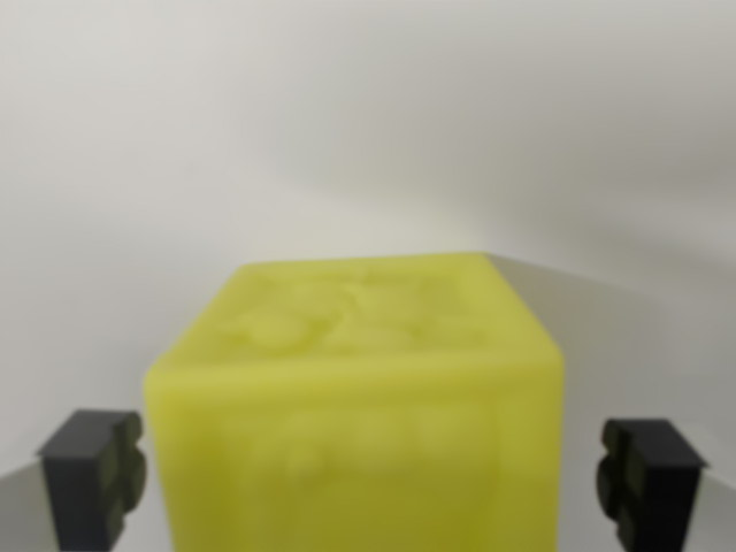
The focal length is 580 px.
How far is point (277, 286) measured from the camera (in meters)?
0.11

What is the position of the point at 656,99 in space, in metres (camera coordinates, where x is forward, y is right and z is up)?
(0.114, 0.054, 0.035)

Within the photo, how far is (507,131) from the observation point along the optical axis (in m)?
0.12

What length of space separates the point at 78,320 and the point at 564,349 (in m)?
0.11

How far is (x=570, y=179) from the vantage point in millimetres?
119

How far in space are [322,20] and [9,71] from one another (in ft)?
0.20

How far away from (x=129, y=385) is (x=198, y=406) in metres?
0.06

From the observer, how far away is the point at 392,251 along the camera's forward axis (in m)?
0.12

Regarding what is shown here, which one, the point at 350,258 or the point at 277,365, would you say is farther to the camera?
the point at 350,258

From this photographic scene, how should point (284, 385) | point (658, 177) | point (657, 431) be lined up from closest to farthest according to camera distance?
point (284, 385)
point (657, 431)
point (658, 177)

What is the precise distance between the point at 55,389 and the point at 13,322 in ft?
0.06

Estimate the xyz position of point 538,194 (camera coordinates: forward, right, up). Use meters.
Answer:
(0.120, 0.033, 0.017)

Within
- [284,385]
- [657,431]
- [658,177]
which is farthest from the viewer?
[658,177]

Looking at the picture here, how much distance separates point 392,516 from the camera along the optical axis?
8.2 cm

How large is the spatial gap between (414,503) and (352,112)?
0.07m

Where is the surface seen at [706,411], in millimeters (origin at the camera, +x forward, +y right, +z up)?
(133, 75, -30)

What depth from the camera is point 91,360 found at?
13.0 cm

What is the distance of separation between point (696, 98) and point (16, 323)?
0.15 metres

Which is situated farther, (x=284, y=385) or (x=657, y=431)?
(x=657, y=431)

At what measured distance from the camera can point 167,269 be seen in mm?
124

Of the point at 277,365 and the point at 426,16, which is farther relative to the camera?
the point at 426,16

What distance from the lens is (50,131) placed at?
11.6cm

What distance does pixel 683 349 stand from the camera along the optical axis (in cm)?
12.9
